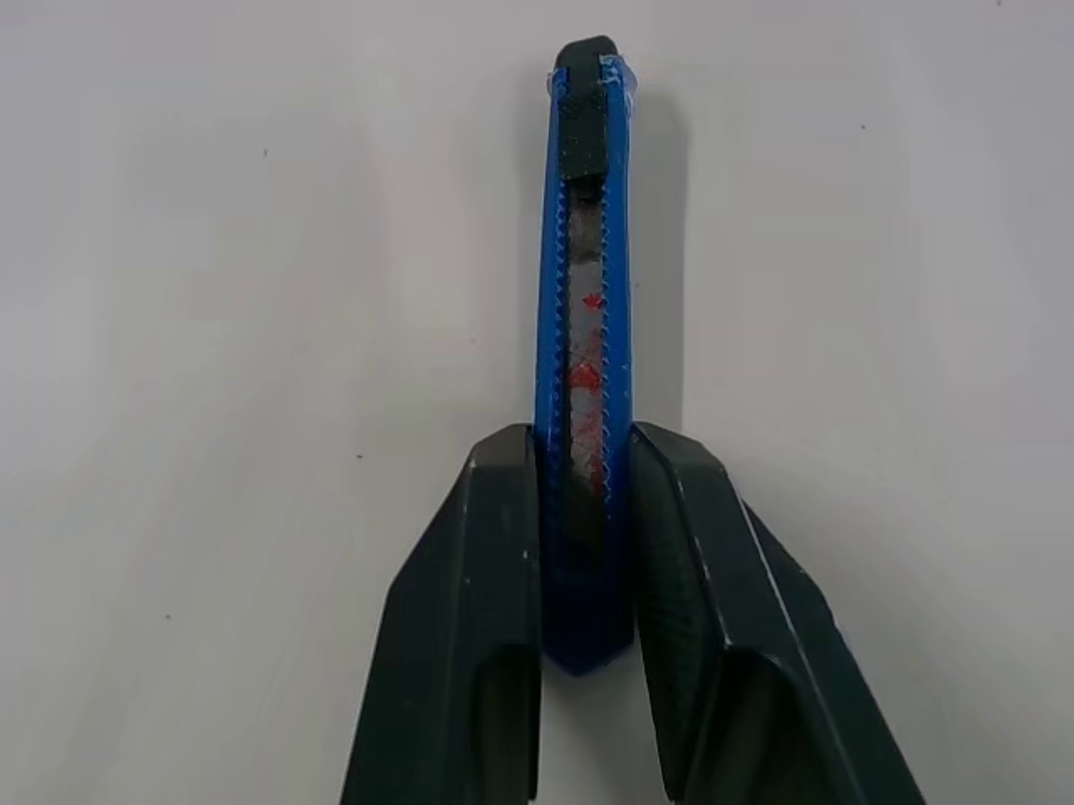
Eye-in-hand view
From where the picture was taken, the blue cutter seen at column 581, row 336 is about 0.10 m away.
